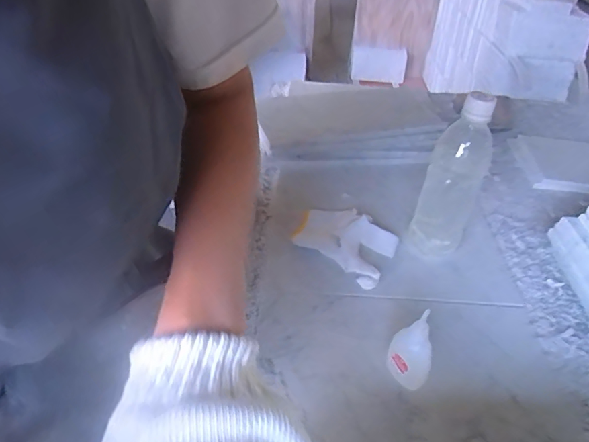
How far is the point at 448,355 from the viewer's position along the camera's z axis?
0.445 meters

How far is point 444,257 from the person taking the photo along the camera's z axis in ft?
1.794

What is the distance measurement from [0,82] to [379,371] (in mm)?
390

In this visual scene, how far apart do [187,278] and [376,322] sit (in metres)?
0.281

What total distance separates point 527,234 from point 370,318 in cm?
29.0

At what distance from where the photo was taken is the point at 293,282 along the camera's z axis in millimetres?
512

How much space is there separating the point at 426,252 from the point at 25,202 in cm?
47.3

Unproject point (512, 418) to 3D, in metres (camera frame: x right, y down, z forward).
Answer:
(0.205, 0.184, 0.403)

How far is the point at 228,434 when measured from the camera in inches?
8.02

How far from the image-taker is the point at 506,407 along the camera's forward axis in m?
0.411

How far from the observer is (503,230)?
0.623 m

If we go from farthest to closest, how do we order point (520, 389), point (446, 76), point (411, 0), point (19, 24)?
1. point (411, 0)
2. point (446, 76)
3. point (520, 389)
4. point (19, 24)

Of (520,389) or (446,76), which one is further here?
(446,76)

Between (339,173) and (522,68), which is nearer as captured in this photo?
(339,173)

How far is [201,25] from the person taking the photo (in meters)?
0.276

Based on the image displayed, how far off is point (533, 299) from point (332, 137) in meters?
0.361

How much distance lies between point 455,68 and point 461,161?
1.834 m

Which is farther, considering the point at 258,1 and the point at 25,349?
the point at 258,1

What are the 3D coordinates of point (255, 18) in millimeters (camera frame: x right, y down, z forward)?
(-26, -137, 297)

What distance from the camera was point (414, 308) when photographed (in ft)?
1.623

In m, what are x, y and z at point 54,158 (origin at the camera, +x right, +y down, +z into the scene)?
(-0.094, -0.025, 0.175)

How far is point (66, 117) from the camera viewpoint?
6.84 inches

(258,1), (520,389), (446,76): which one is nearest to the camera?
(258,1)
